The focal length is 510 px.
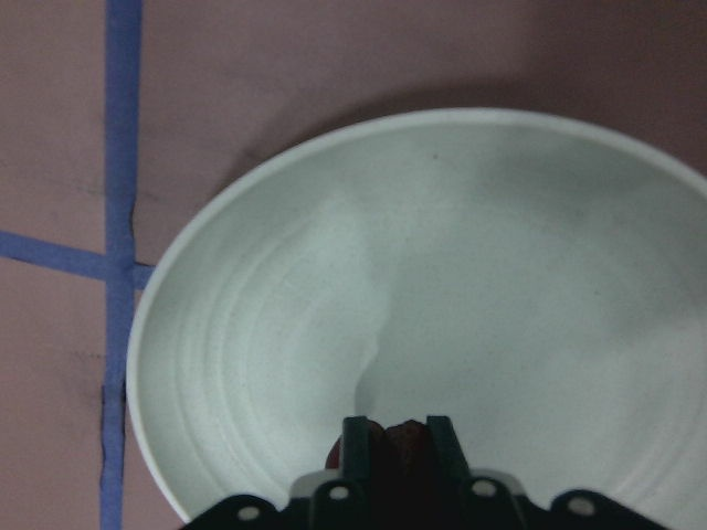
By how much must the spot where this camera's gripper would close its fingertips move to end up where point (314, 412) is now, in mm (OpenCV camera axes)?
(-28, -5, 24)

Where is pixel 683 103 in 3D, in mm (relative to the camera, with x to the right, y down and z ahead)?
(84, -42, 132)

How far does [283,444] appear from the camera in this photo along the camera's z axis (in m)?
0.192

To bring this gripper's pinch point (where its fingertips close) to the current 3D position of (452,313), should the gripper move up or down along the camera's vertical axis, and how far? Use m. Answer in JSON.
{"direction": "up", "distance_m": 0.043}

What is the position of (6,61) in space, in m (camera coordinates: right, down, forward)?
(-0.100, -0.058, 0.144)

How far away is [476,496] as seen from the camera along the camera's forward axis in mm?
111

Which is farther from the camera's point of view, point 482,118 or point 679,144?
point 679,144

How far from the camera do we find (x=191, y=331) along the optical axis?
0.535 feet

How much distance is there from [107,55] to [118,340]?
9.7 cm

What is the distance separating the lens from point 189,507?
181 mm

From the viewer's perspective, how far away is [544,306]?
0.157 m

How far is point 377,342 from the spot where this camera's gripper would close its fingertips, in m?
0.034

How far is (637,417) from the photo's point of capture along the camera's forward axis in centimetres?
17.0

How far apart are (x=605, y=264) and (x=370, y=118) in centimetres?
8.0

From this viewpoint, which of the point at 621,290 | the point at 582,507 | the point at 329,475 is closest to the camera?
the point at 582,507

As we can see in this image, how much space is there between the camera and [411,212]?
14.7 cm

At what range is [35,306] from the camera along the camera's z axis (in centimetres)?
18.0

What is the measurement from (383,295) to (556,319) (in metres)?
0.054

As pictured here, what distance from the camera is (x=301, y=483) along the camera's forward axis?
5.17 inches

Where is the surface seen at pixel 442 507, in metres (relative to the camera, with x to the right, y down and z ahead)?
(0.021, 0.061, 0.127)

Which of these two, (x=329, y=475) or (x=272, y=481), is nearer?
(x=329, y=475)

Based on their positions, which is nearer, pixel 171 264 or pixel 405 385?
pixel 171 264

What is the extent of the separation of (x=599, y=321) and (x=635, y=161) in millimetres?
59

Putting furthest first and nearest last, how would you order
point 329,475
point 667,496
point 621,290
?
point 667,496 > point 621,290 > point 329,475

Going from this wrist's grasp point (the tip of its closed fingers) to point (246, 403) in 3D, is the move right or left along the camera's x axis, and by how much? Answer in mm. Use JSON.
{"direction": "left", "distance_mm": 52}

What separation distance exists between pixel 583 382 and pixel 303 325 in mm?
94

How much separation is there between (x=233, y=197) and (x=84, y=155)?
61mm
